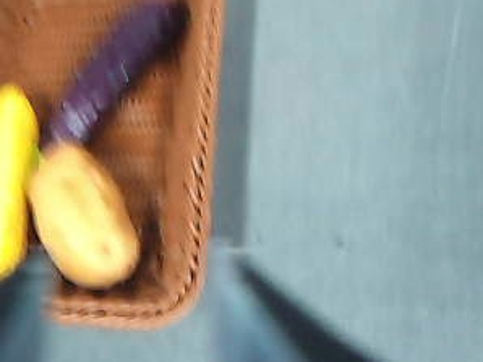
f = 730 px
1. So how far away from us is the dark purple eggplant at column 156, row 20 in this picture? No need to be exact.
20 inches.
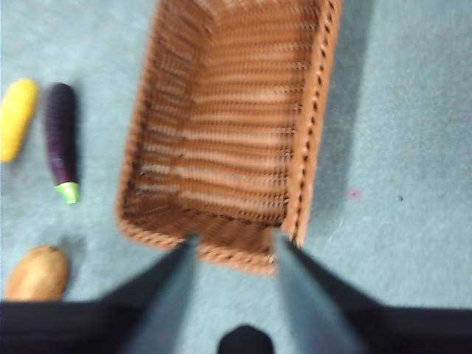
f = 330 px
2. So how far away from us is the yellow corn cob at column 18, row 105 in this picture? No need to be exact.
19 inches.
